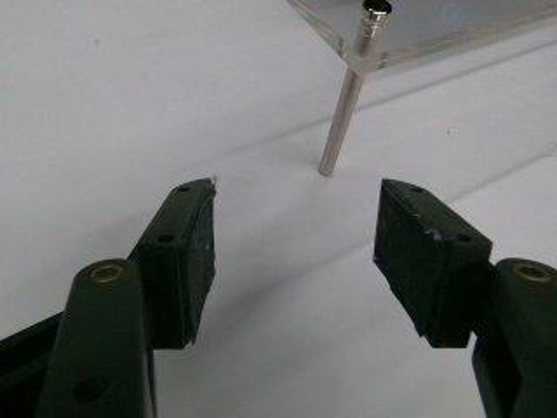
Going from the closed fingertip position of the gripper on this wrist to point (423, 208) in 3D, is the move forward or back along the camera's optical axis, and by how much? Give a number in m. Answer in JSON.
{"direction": "back", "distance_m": 0.027}

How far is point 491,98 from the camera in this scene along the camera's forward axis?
0.648 feet

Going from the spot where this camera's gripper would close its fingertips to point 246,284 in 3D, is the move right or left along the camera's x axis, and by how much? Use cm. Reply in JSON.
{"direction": "left", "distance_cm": 1.9}

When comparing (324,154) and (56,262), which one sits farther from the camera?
(324,154)

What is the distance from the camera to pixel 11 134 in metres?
0.139

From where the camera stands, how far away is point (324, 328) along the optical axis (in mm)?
135

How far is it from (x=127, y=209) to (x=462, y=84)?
0.174 meters

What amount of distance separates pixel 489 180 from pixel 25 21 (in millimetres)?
219

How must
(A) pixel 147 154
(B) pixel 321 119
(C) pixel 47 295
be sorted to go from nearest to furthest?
(C) pixel 47 295 < (A) pixel 147 154 < (B) pixel 321 119

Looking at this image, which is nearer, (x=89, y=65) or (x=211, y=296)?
(x=211, y=296)

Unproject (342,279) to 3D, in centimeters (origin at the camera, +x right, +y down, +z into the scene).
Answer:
(2.4, 2.7, 14.3)

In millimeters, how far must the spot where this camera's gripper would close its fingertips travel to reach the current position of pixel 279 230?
35

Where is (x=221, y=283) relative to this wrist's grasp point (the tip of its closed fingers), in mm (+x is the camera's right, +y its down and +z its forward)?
(-28, 24, 22)

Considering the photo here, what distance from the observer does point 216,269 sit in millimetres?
135

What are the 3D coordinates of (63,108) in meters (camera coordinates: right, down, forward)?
(-0.085, -0.040, 0.148)

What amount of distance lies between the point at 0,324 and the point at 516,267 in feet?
0.460

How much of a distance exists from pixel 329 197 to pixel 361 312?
0.153 feet

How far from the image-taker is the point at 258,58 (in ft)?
0.581

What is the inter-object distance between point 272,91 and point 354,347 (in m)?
0.113

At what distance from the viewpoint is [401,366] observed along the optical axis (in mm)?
135

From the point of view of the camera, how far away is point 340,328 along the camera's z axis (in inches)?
5.36

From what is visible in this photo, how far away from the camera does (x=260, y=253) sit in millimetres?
141

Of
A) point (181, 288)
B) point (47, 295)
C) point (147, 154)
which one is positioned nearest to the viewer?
point (181, 288)

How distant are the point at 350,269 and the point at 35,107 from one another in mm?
138

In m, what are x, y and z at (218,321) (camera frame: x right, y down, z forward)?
(-0.021, 0.038, 0.128)

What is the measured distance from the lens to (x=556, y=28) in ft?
0.766

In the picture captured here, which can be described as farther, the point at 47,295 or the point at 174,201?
the point at 47,295
